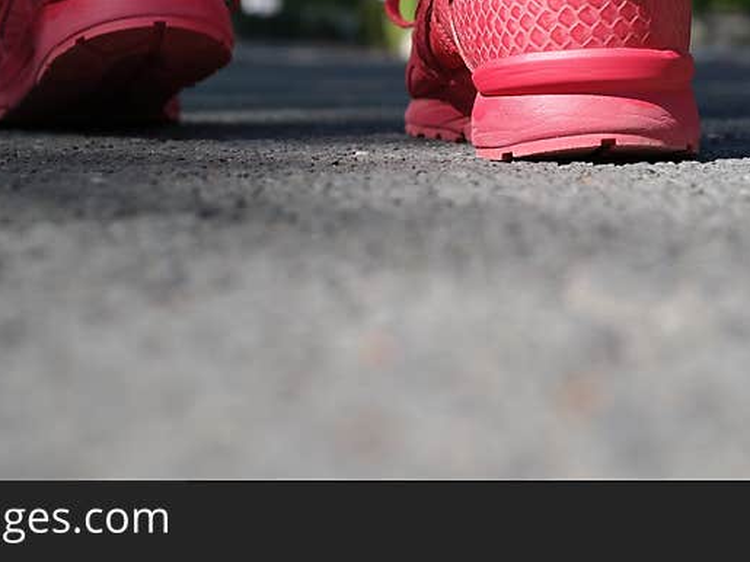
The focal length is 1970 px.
Report the depth value at the rubber sole seen at (571, 107). Answer in centimeters.
59.6
